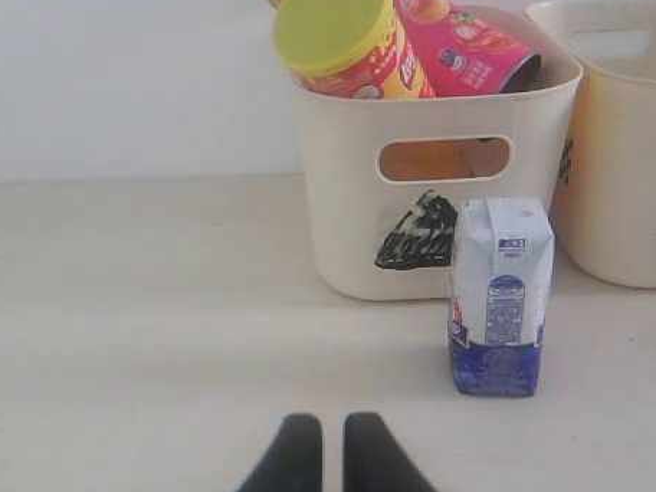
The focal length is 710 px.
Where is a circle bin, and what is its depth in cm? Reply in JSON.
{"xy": [381, 228], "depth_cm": 44.7}
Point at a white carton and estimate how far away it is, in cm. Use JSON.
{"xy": [502, 242], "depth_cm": 34.6}
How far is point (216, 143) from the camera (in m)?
0.67
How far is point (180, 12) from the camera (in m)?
0.60
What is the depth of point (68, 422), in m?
0.40
